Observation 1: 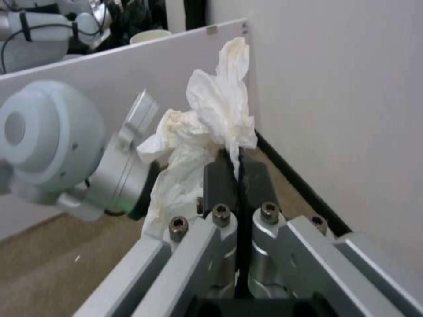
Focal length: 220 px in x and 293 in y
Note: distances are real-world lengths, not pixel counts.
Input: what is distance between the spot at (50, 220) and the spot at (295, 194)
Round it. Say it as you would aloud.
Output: ninety-four centimetres
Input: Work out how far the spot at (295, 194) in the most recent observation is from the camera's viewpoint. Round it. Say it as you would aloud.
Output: eighty-six centimetres
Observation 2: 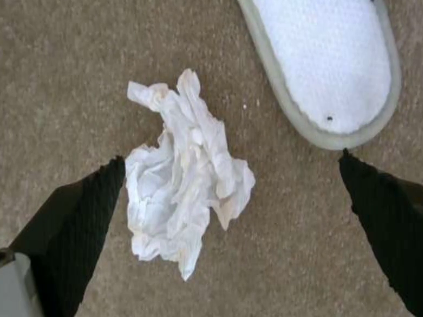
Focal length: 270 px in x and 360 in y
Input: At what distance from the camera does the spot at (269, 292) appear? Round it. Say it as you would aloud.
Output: twenty centimetres
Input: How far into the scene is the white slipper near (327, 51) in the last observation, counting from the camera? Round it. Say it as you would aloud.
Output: eighteen centimetres
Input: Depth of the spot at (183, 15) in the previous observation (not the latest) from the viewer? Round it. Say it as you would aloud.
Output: one hundred forty-one centimetres
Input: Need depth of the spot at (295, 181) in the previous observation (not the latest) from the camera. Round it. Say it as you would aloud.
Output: eighty-seven centimetres
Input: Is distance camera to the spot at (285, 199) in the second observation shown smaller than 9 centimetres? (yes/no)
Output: no
